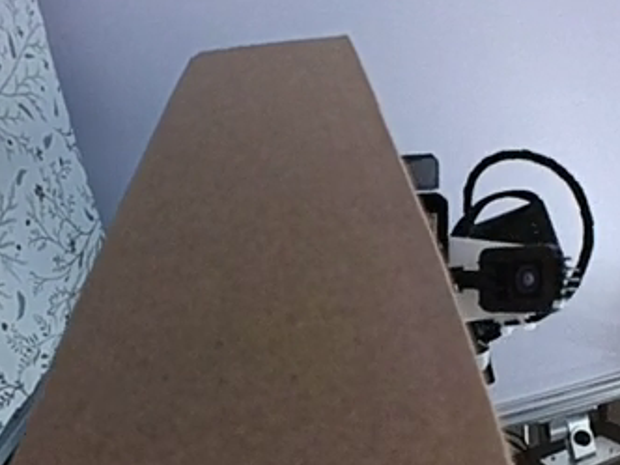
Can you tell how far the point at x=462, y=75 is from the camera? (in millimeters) 775 millimeters
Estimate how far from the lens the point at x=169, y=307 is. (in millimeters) 79 millimeters
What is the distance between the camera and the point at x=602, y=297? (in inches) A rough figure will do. 33 inches
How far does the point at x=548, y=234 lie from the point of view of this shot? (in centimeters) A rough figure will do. 40 centimeters
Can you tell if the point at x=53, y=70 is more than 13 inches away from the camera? Yes
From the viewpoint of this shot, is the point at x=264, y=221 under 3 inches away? No
